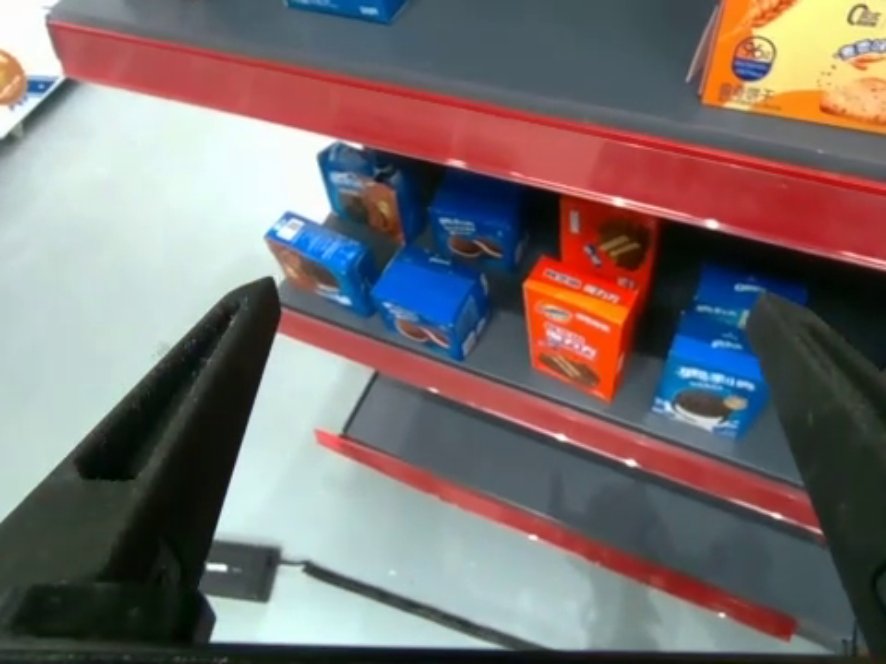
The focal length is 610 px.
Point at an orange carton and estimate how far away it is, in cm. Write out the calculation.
Position in the image: (582, 307)
Edges: (526, 309), (628, 348)
Apparent span = √((628 − 526)² + (348 − 309)²) = 109 px
Real span ≈ 10.6 cm
Distance = focal length × real span ÷ apparent span = 610 × 10.6 ÷ 109 = 59.3 cm
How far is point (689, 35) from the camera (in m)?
0.348
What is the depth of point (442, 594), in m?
1.090
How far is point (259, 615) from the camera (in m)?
1.111
